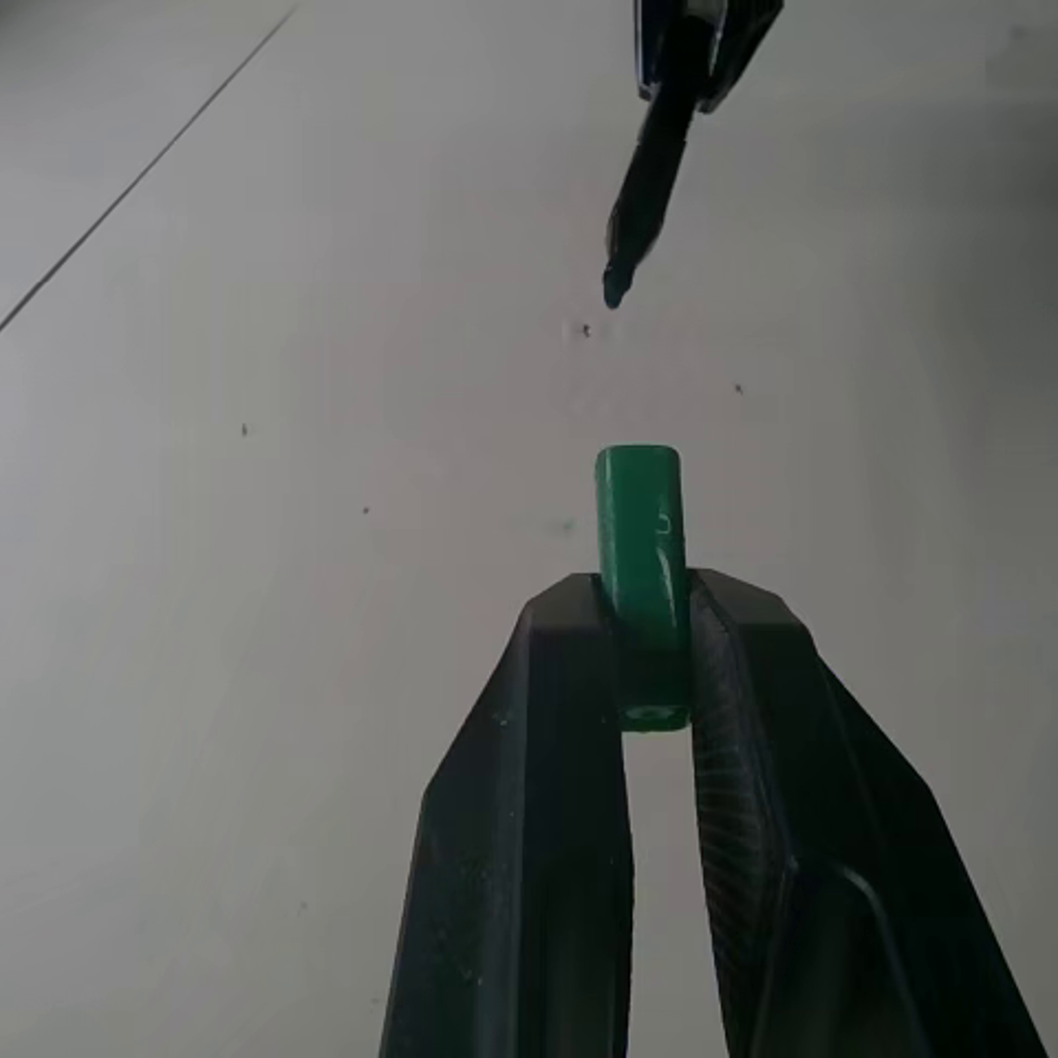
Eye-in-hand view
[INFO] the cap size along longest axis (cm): 3.3
